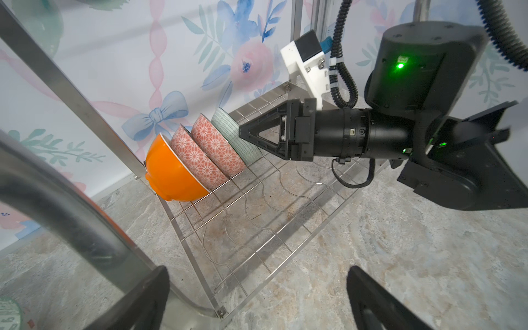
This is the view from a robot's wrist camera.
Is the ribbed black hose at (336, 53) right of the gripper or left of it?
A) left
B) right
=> B
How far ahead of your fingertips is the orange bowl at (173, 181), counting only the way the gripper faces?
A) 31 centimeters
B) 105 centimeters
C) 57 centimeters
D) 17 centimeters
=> D
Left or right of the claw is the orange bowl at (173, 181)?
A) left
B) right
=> A
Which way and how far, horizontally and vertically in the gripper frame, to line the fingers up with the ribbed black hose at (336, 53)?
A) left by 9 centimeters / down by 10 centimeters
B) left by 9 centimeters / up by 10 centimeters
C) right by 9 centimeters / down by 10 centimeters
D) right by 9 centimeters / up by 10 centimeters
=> D
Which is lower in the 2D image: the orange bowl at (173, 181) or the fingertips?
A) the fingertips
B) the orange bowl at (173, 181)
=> A
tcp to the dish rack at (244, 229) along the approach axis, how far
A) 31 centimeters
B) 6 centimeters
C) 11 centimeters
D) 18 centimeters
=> D
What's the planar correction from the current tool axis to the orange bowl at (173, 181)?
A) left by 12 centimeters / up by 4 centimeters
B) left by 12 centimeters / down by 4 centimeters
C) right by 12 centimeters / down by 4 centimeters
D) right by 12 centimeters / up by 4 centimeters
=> B
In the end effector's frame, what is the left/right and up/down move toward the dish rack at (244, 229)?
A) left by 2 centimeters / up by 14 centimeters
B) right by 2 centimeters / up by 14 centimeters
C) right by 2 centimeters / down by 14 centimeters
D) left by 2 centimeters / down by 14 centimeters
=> D
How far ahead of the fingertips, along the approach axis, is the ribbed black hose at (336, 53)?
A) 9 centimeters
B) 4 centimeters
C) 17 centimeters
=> C
